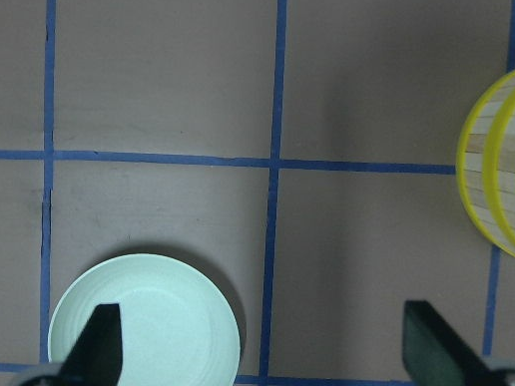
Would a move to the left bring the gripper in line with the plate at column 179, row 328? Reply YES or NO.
YES
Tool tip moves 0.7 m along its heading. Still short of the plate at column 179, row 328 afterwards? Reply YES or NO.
NO
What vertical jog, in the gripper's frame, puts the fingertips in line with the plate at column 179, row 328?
0.173 m down
